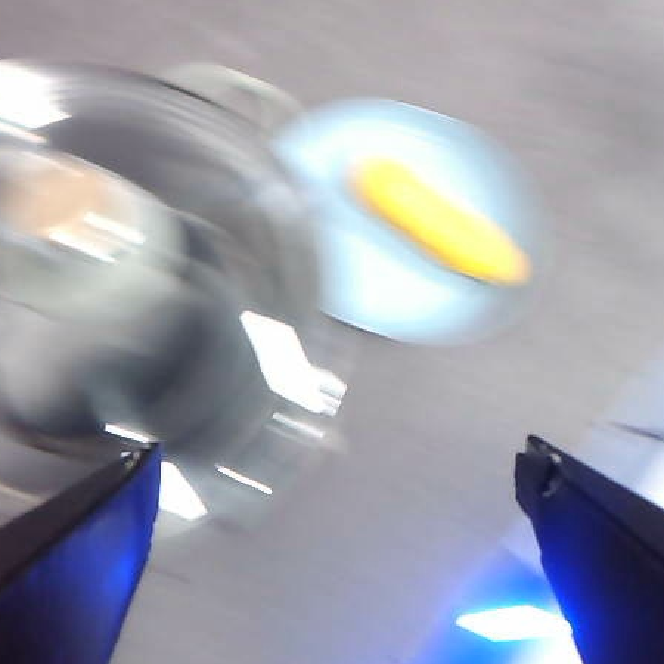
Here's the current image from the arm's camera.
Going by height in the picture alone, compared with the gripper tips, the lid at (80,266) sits higher.
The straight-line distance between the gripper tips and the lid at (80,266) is 20 cm.
